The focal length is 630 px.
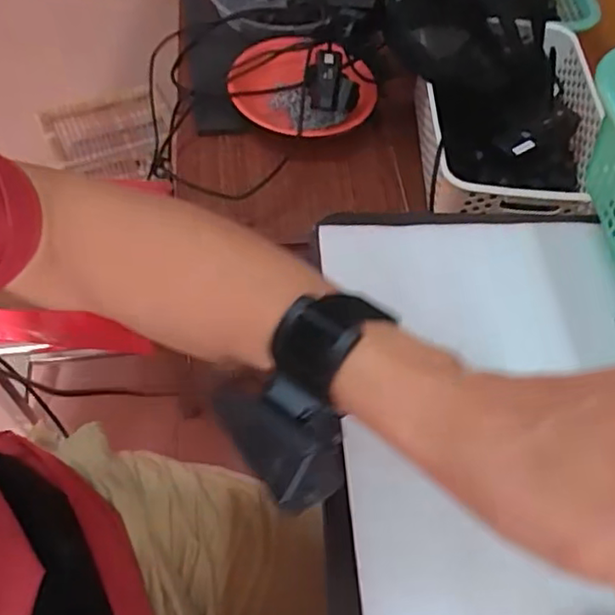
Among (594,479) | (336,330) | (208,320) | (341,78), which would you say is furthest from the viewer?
(341,78)

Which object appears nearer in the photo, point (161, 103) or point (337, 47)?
point (337, 47)

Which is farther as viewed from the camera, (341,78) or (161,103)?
(161,103)

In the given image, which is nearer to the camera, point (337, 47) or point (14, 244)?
point (14, 244)

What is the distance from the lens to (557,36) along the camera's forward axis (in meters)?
0.820

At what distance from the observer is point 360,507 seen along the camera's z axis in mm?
346

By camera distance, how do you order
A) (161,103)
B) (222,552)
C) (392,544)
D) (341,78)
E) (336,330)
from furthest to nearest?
(161,103) → (341,78) → (222,552) → (392,544) → (336,330)

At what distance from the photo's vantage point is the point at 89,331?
0.814 m

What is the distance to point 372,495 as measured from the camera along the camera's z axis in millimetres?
346

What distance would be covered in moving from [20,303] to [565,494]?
28.8 cm

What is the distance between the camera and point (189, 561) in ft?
1.599

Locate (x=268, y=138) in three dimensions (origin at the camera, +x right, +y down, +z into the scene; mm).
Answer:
(-49, -215, 796)

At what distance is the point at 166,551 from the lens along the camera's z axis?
19.03 inches

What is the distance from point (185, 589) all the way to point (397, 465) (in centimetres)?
23.5

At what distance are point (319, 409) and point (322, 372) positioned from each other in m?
0.018

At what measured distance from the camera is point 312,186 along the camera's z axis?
784 millimetres

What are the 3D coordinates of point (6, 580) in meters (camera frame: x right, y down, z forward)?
(-0.138, 0.125, 0.286)

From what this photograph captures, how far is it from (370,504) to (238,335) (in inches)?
5.01

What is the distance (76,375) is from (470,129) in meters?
0.790

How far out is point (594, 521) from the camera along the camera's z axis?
0.714 ft

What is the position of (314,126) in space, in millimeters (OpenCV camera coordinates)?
(10, -240, 827)

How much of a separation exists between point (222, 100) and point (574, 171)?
17.65 inches

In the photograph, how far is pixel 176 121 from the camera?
0.835 m
